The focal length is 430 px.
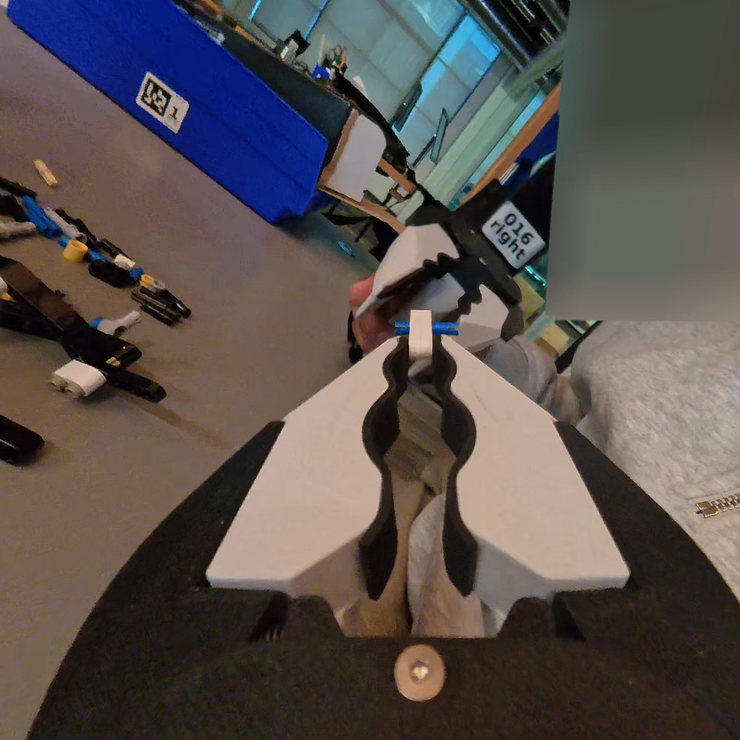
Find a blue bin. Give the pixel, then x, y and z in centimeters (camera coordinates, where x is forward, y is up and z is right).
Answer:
(164,67), at (41.6, 26.8, -17.7)

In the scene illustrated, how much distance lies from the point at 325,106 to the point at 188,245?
241 millimetres

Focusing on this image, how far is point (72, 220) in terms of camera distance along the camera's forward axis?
0.249 metres

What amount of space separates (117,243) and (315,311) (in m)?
0.146

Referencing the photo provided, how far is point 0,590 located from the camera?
0.119 metres

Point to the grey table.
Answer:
[136, 533]

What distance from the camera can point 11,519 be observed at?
0.436 ft

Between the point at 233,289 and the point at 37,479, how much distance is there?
0.628 feet

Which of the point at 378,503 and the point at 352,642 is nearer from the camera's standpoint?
the point at 352,642

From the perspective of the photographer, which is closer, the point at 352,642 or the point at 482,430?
the point at 352,642

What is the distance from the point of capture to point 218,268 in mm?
323

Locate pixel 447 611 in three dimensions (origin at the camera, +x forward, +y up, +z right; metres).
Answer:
(0.169, -0.098, 0.032)

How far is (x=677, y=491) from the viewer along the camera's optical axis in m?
0.165

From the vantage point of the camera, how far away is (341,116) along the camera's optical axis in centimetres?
45.9

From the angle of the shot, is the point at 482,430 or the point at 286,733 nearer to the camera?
the point at 286,733

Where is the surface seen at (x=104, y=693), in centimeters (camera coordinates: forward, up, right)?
(5.6, -3.9, -3.1)

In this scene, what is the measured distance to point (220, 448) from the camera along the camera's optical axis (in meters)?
0.197

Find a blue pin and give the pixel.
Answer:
(446, 330)

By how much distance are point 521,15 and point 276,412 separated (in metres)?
5.765

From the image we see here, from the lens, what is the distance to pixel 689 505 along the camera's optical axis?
0.158m
